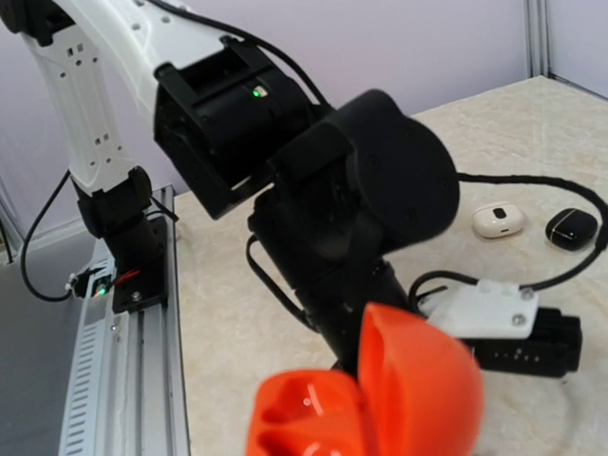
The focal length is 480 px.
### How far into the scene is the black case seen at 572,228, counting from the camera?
444 mm

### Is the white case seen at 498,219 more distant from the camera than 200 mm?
Yes

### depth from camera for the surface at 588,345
357 mm

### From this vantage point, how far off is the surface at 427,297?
280 mm

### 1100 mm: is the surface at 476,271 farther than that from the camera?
No

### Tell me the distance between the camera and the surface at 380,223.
194 mm

